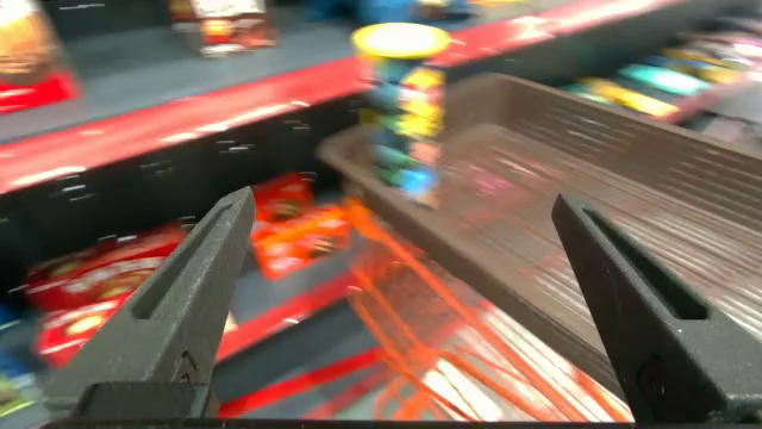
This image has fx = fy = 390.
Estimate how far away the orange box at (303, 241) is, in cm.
72.2
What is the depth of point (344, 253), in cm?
71.8
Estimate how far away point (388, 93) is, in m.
0.40
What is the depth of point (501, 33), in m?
0.56
